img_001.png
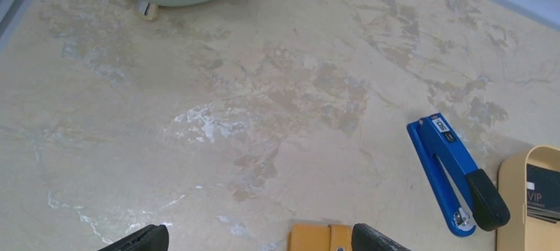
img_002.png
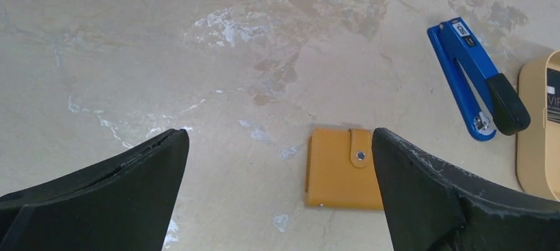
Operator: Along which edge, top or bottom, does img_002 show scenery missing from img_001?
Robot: bottom
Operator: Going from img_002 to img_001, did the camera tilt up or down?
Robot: up
